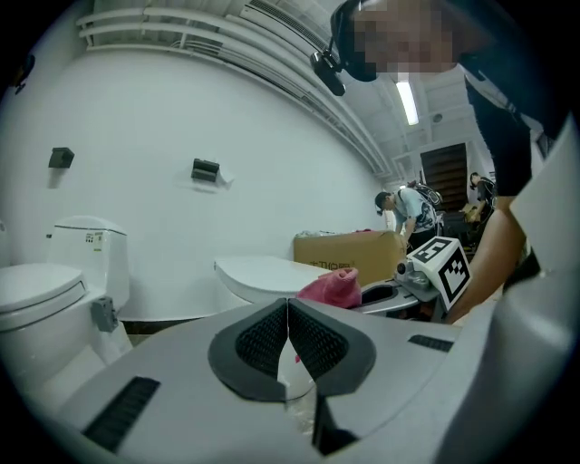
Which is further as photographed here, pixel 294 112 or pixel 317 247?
pixel 294 112

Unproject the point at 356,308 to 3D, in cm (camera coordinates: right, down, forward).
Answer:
(9.4, 10.4, 15.5)

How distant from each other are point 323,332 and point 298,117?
84.45 inches

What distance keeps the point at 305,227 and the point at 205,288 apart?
1.04 m

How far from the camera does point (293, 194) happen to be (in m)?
1.33

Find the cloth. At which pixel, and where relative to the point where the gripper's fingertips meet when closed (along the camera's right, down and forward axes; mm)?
(331, 289), offset (51, 24, 55)

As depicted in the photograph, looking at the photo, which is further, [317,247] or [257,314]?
[317,247]

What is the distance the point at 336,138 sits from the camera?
2.10 m

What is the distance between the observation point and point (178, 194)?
718mm

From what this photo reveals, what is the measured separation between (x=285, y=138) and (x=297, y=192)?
639 mm

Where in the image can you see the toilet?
[263, 273]

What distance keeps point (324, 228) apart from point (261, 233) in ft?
2.80

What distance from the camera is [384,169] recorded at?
2891mm

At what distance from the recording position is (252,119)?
1.10 metres

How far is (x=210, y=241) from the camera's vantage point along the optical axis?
838 millimetres

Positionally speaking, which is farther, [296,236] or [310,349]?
[296,236]

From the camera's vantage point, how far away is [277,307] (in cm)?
9.1

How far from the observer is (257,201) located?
1082mm

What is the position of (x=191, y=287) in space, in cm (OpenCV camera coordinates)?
(-59.3, 36.5, 73.2)
